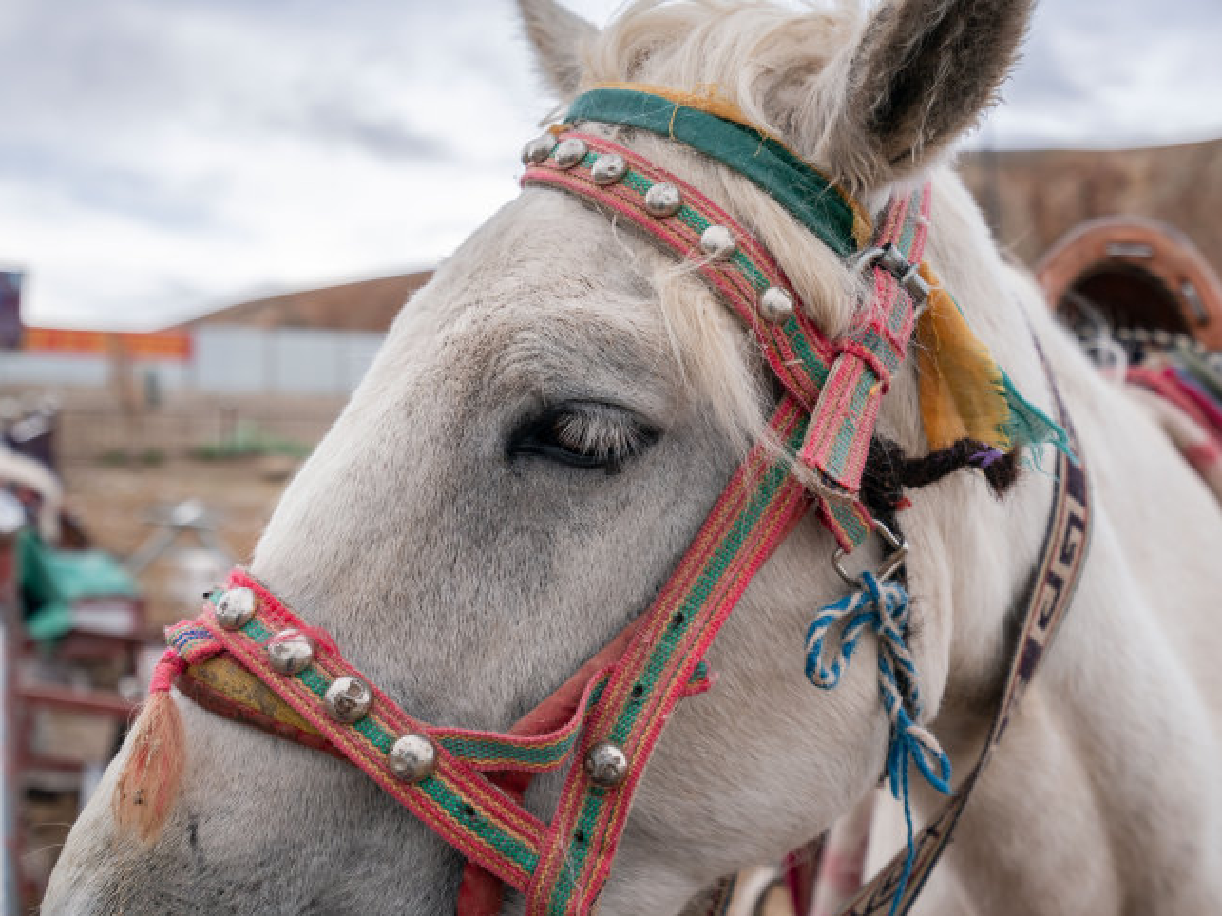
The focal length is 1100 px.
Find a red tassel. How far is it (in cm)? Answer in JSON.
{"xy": [152, 761], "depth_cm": 49.0}
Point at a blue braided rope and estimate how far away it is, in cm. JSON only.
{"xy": [892, 687], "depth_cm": 56.1}
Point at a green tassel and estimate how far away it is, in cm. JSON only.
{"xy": [1031, 426], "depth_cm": 59.0}
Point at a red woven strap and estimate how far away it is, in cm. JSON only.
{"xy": [656, 696], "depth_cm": 51.2}
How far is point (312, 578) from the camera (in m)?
0.505
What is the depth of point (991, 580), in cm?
62.7
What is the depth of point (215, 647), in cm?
50.0
